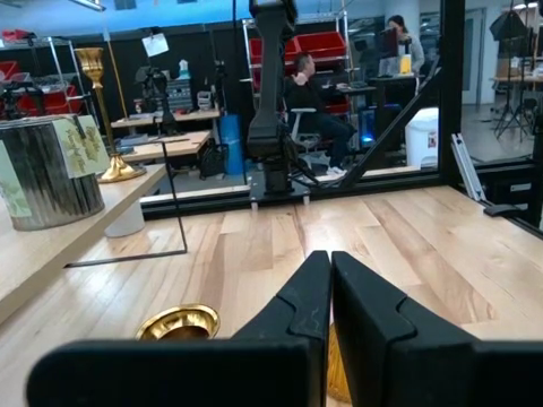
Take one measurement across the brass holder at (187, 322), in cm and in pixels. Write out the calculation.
True size ≈ 8.1 cm
Opposite edges: (143, 323), (218, 321)
Size in pixels = √((218 - 143)² + (323 - 321)²) = 75 px
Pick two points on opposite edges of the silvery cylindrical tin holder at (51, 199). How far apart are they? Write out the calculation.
True size ≈ 9.1 cm
Opposite edges: (23, 119), (63, 224)
Size in pixels = √((63 - 23)² + (224 - 119)²) = 112 px
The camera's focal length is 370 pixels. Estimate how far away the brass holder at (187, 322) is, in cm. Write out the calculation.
Depth = focal length · true size / size in pixels = 370 · 8.1 / 75 = 40.0 cm
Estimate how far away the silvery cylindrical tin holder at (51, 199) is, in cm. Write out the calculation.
Depth = focal length · true size / size in pixels = 370 · 9.1 / 112 = 30.1 cm
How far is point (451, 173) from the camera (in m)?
0.775
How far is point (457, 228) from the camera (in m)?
0.576
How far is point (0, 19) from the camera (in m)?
4.429
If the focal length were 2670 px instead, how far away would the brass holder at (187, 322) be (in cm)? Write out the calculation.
Depth = focal length · true size / size in pixels = 2670 · 8.1 / 75 = 288.4 cm
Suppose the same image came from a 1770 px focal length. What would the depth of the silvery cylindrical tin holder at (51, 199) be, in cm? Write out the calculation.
Depth = focal length · true size / size in pixels = 1770 · 9.1 / 112 = 143.8 cm
